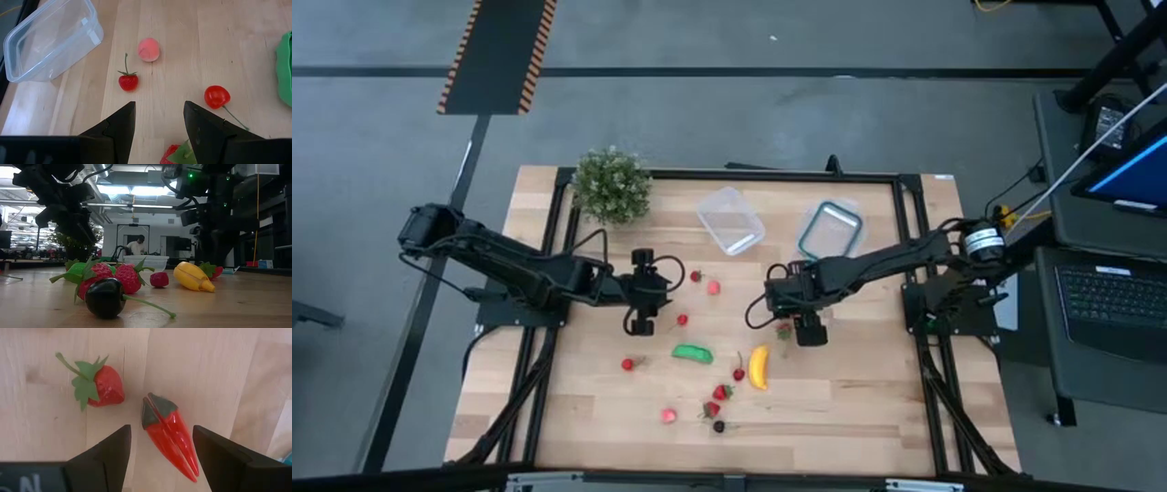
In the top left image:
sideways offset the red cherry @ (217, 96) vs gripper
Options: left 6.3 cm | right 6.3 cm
right 6.3 cm

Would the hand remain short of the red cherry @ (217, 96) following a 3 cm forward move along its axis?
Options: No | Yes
Yes

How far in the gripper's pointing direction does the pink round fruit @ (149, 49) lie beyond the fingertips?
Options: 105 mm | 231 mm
105 mm

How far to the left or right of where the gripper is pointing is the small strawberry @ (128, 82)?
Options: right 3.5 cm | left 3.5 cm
left 3.5 cm

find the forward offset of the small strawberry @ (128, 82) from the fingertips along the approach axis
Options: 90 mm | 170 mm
90 mm

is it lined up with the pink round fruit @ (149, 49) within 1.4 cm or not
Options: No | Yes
No

